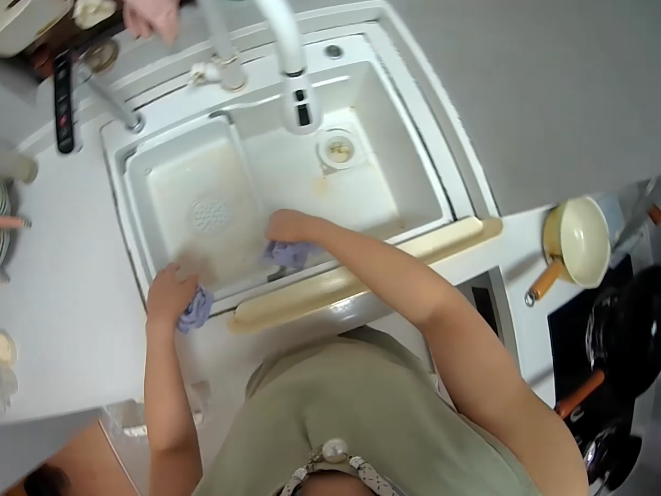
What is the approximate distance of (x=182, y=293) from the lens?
47.0 cm

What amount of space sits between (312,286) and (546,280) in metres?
0.42

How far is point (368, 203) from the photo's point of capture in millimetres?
781

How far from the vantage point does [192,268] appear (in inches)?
25.66

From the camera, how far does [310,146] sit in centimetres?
78.4

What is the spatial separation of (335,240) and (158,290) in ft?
0.91

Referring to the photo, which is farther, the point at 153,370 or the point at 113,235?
the point at 113,235

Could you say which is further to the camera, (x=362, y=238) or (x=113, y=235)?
(x=113, y=235)

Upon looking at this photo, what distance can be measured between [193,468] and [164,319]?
209 millimetres

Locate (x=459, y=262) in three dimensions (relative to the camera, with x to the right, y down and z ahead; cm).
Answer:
(24.9, 2.5, 60.1)

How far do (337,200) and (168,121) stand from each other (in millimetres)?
418

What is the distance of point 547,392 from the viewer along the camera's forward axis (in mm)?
612

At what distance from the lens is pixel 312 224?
0.47 m

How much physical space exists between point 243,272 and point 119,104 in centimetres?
42.4

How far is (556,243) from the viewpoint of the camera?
1.827ft

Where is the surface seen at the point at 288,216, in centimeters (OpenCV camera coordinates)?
(-6.5, -4.8, 50.8)

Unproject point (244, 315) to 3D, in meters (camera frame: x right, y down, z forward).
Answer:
(-0.139, 0.111, 0.518)

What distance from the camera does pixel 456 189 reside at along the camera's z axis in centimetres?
59.8

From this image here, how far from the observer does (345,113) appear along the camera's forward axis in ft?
2.78

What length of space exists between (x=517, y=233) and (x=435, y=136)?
24.9cm
